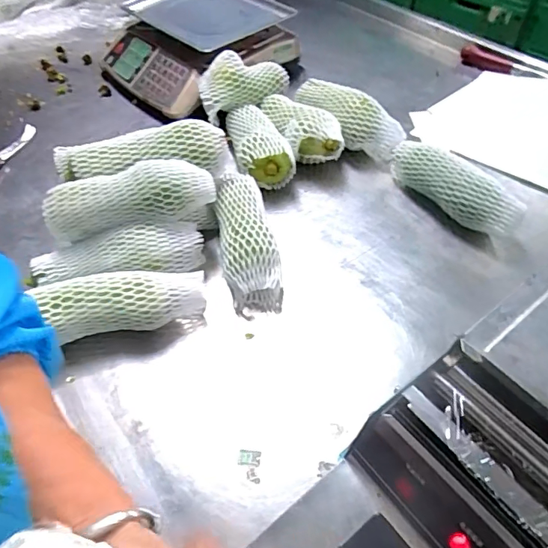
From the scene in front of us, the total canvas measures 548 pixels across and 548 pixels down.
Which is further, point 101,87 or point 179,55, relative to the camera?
point 101,87

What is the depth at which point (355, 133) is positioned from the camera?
779 millimetres

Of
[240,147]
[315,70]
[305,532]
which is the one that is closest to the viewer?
[305,532]

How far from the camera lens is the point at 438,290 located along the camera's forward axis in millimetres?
621

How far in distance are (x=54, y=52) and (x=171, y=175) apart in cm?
71.2

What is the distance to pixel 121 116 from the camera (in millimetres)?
947

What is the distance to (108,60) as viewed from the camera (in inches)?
39.13

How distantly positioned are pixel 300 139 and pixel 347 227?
17.1 centimetres

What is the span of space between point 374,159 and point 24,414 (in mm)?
684

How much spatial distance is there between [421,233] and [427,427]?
0.414 m

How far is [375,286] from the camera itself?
0.636 meters

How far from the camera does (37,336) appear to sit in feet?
0.987

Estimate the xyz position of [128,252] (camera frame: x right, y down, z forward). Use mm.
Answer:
(-197, -29, 614)

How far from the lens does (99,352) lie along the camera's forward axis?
0.606 metres

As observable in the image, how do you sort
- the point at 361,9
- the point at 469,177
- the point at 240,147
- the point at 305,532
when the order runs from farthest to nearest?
the point at 361,9 → the point at 240,147 → the point at 469,177 → the point at 305,532

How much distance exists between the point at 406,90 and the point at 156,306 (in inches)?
27.61

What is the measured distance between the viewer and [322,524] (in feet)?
1.181

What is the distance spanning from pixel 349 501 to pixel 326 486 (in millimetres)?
22

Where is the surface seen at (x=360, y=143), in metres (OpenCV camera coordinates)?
(0.149, -0.226, 0.784)

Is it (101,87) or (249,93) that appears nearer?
(249,93)

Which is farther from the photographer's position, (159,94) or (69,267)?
(159,94)

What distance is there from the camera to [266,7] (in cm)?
91.9

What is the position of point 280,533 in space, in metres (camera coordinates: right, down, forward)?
(0.005, 0.208, 0.365)
